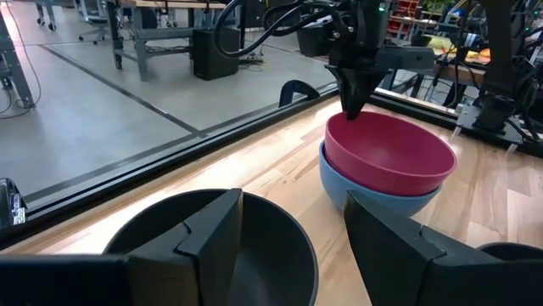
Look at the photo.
To be horizontally centred in the photo, the blue bowl at column 408, row 205 would need to move left.
The black round bowl at column 276, row 270, as compared with the blue bowl at column 408, row 205, is found further to the left in the image.
Camera depth of the black round bowl at column 276, row 270 relative to the red bowl at column 385, row 153: closer.
Horizontal centring requires the red bowl at column 385, row 153 to move toward the left.
Vertical direction in the photo, the black round bowl at column 276, row 270 to the red bowl at column 385, row 153: up.
